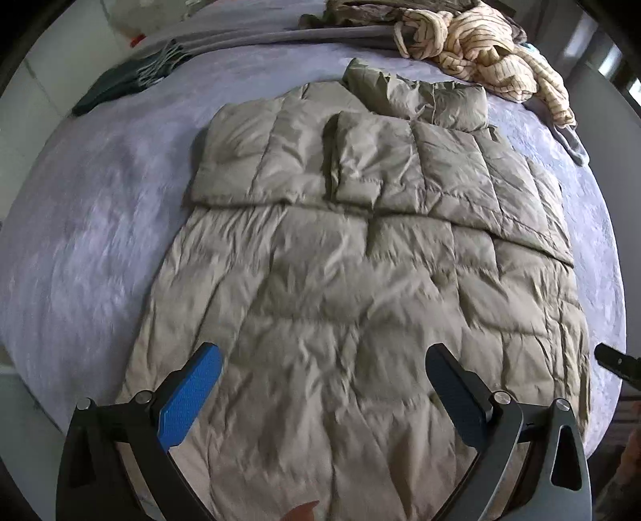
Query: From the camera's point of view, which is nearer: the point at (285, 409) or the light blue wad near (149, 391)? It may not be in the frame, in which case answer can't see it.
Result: can't see it
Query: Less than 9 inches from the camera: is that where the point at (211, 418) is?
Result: yes
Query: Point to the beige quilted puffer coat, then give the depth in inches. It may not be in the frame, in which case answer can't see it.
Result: (353, 281), 7.6 inches
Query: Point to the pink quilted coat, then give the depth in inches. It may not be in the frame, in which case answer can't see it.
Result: can't see it
